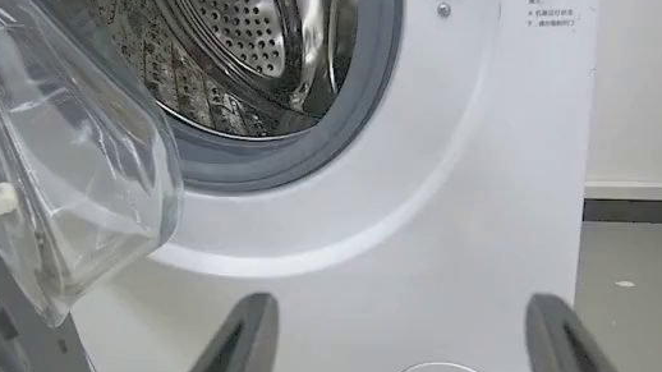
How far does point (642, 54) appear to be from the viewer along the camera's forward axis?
34.49 inches

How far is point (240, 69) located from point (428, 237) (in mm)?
522

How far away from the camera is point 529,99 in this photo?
0.434 metres

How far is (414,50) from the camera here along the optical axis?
0.467 meters

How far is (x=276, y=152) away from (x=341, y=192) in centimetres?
6.4

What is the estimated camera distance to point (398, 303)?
0.555 metres

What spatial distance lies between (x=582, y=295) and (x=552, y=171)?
1.554ft

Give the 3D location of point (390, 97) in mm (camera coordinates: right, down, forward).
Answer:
(46, -67, 489)

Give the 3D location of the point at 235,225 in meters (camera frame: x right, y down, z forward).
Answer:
(-0.087, 0.037, 0.591)

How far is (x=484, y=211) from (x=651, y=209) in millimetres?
620

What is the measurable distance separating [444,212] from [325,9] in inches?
18.07

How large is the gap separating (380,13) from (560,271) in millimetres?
242

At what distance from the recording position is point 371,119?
506 mm

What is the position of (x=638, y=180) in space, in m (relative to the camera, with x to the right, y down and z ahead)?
(0.484, -0.011, 0.958)

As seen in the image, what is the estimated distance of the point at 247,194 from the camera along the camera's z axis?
0.575 meters

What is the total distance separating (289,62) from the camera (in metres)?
0.923

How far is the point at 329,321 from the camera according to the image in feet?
1.941

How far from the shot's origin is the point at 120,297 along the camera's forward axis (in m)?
0.660
